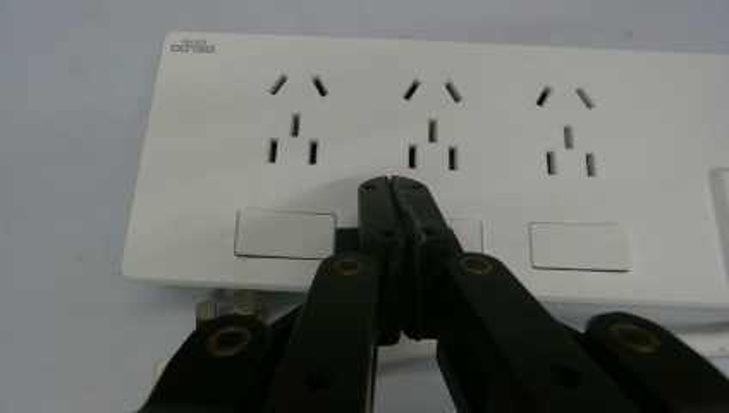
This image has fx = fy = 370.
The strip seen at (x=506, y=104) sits 12.2 cm from the camera.
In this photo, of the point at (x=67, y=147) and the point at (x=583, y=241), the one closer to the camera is the point at (x=583, y=241).
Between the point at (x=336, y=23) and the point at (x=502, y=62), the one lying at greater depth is the point at (x=336, y=23).
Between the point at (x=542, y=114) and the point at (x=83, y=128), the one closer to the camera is the point at (x=542, y=114).
